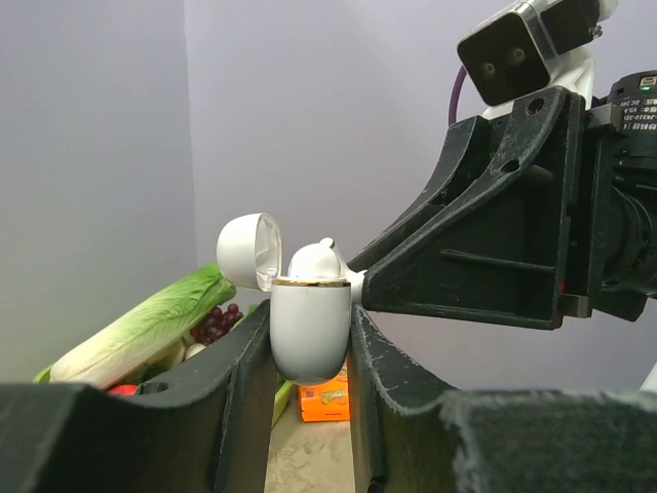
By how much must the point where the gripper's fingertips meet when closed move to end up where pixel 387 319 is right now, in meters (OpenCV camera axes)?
(0.107, 0.107, 0.604)

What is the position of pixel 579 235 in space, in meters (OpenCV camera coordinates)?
(0.103, -0.006, 0.167)

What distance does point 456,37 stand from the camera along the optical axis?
608 millimetres

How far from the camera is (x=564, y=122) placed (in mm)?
162

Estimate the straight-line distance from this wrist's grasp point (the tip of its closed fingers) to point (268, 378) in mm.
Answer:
41

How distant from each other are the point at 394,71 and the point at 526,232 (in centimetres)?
56.6

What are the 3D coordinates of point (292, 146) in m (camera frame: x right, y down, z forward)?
(-0.082, -0.196, 0.760)

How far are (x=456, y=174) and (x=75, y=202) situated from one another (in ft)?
2.181

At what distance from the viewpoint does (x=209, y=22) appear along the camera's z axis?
2.548 ft

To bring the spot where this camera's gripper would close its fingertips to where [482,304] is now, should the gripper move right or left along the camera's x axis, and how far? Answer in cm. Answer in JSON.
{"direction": "right", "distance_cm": 6.7}

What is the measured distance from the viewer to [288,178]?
30.57 inches

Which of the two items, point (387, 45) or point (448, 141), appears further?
point (387, 45)

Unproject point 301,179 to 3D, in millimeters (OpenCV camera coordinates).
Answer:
(-64, -135, 765)

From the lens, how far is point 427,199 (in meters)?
0.183

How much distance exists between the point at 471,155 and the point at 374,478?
0.166m

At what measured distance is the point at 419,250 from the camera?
0.148 m

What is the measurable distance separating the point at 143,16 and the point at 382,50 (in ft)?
1.439

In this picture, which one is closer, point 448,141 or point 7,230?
point 448,141

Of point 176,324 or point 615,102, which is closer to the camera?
point 615,102

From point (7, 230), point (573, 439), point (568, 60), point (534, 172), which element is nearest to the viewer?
point (573, 439)

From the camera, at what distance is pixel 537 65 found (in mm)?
192

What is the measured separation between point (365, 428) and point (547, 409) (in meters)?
0.039

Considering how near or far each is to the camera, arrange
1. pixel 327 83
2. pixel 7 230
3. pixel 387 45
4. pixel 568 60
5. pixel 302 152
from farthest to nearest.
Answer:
pixel 302 152, pixel 327 83, pixel 387 45, pixel 7 230, pixel 568 60

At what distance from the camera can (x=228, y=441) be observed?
0.069 meters

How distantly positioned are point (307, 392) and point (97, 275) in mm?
419

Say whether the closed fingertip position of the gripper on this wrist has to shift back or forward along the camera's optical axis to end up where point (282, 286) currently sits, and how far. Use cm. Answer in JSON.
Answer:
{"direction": "back", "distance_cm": 4.1}

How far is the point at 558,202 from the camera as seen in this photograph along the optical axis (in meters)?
0.159
